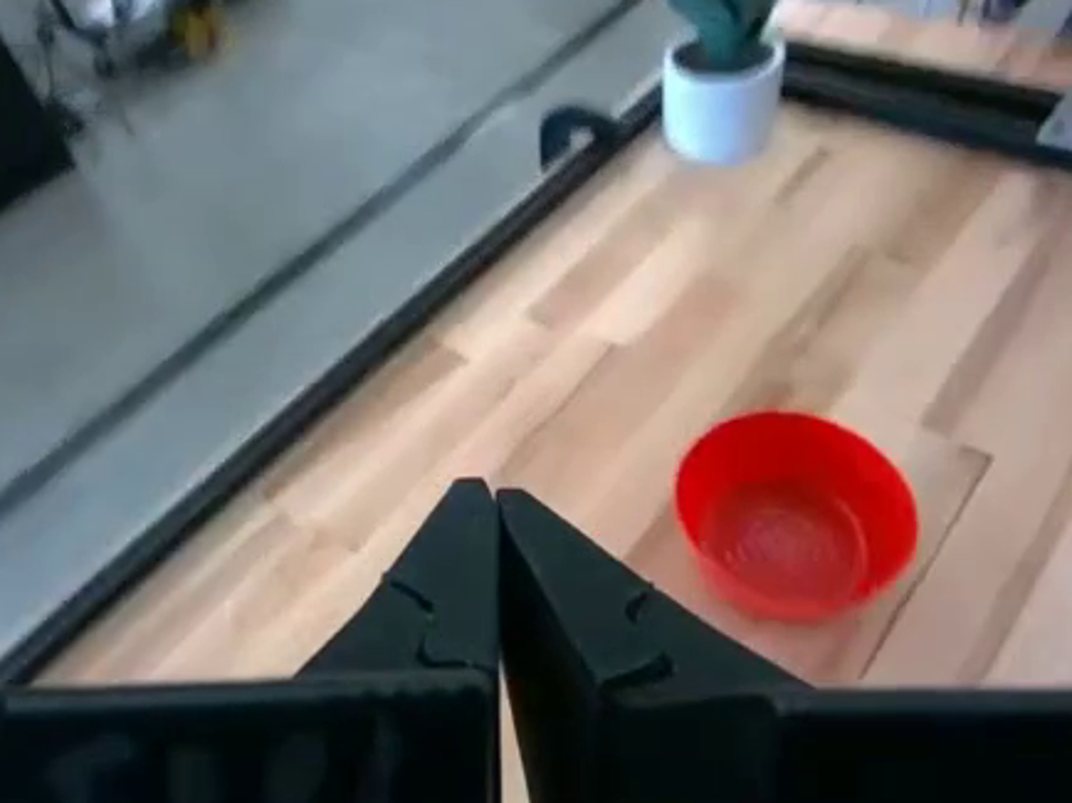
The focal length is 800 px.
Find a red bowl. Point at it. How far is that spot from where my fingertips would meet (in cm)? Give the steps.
Where the fingertips would meet: pixel (503, 521), depth ≈ 11.0 cm
Red bowl: pixel (794, 495), depth ≈ 46.9 cm
Forward = object depth - fingertip depth = 46.9 - 11.0 = 35.9 cm
Right of the fingertips ≈ 20.5 cm
Down from the fingertips ≈ 4.8 cm
Straight-line distance = √(forward² + right² + down²) = √(35.9² + 20.5² + 4.8²) = 41.6 cm
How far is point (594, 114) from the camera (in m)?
0.715
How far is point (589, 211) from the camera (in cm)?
67.1
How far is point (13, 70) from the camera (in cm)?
244.4
